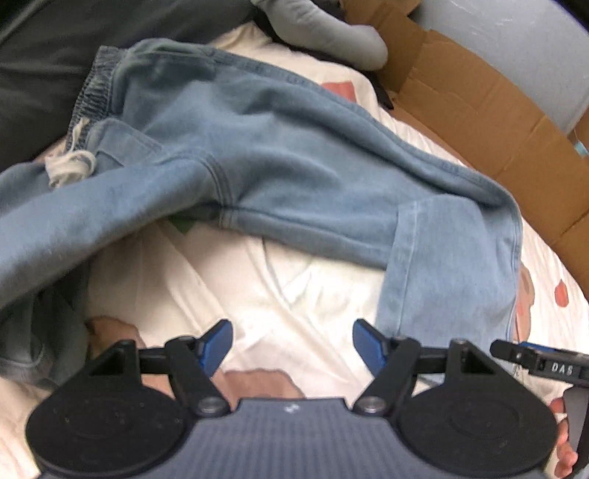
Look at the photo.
### How much distance lies between the surface at (204,281) and the surface at (284,273), point to point, in cm? Just the number.
6.9

### At what distance from the camera does the surface at (440,304) appear, in cm? Just the number.
25.0

### Depth order question: does the surface at (383,285) come after the surface at (496,97) going away from the camera?
no

### Tell me whether the surface at (346,462) is closer to the camera than the surface at (204,281).
yes

### quick check: the surface at (284,273) or the surface at (114,203) closer to cam?
surface at (114,203)

